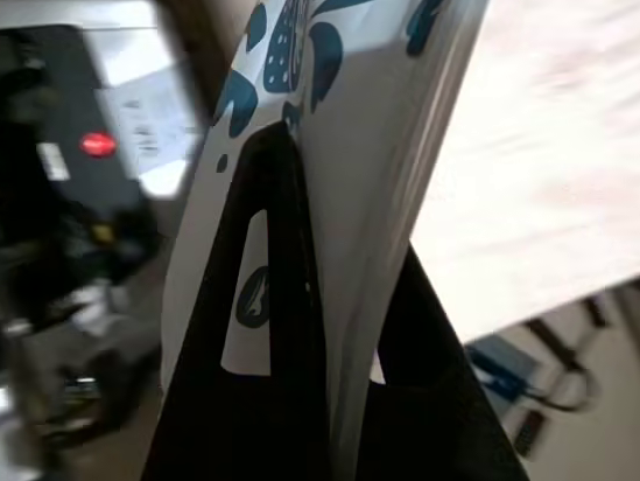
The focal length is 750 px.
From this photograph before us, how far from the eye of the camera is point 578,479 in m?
1.173

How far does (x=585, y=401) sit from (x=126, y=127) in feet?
2.566

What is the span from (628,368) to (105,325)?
0.777 metres

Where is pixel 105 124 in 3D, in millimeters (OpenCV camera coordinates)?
(-234, -125, 777)

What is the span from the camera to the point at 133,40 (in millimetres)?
774

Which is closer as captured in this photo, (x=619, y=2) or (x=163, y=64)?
(x=619, y=2)

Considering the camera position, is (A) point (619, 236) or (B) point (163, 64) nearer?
(A) point (619, 236)

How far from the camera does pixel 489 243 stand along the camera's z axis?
309 millimetres

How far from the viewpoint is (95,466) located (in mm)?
1046

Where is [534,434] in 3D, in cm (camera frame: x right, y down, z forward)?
(29.5, 27.2, 113.6)

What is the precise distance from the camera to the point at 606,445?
3.853 ft

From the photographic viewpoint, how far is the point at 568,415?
3.810 feet

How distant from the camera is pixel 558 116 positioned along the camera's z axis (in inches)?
12.14

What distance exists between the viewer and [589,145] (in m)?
0.311

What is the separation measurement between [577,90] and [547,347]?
0.891 m

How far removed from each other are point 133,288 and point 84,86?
0.734 ft

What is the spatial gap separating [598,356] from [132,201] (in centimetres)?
73.5

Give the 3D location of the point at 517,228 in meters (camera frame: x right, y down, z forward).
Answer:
(0.076, -0.006, 0.310)

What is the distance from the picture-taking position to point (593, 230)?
1.032 ft

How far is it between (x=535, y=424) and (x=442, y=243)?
89.4 cm
